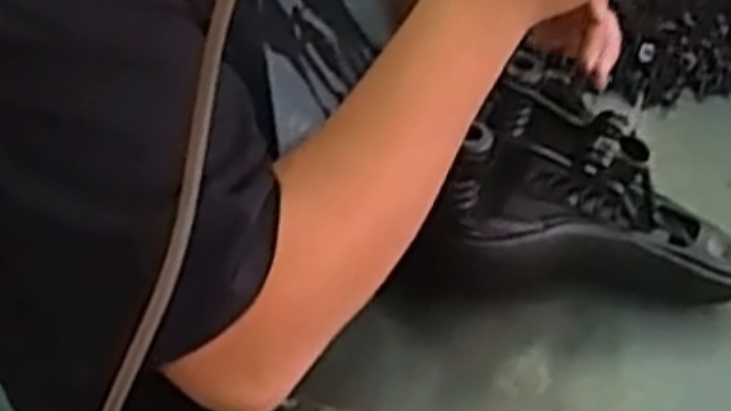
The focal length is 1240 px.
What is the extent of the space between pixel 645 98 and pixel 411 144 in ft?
1.226

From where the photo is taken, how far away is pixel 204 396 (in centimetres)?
73.1

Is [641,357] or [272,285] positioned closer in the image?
[272,285]

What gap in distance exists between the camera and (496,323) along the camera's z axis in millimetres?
871

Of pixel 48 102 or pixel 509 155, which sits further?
pixel 509 155

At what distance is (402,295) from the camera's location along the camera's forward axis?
880 millimetres

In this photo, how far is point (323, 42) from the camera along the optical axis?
93.7 cm

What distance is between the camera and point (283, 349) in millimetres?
734

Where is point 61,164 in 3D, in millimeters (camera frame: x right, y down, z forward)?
(-168, -22, 680)

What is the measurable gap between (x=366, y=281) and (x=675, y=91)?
429mm

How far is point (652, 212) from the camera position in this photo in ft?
2.800

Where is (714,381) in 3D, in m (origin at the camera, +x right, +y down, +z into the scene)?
(0.227, 0.114, 0.814)

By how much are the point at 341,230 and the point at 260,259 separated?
0.061 m

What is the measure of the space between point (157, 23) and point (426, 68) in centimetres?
16.1

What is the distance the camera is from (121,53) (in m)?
0.680

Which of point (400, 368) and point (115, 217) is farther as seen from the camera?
point (400, 368)

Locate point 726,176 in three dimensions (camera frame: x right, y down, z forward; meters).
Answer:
(0.281, -0.023, 0.965)

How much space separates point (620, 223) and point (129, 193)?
353 millimetres

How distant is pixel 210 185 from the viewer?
0.670 m

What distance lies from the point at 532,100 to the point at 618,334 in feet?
0.577

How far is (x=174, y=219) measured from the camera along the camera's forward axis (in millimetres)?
687
